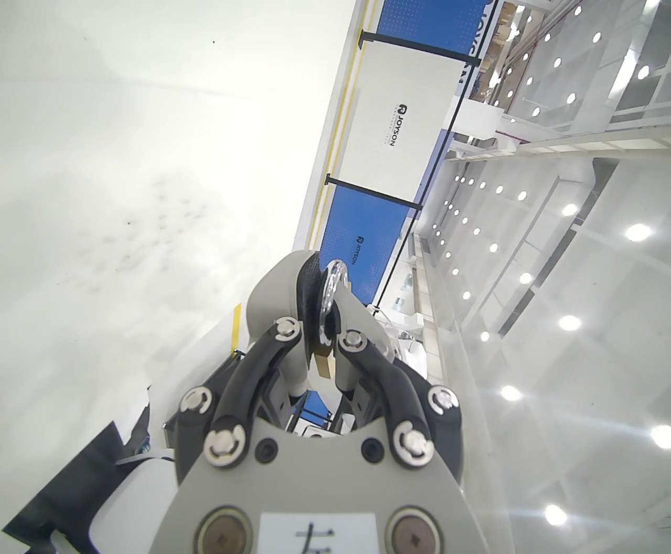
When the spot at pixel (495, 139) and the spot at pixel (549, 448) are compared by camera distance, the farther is the spot at pixel (495, 139).
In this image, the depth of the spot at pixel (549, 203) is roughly 5.0 meters.
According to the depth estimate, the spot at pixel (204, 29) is 0.2 meters from the camera.
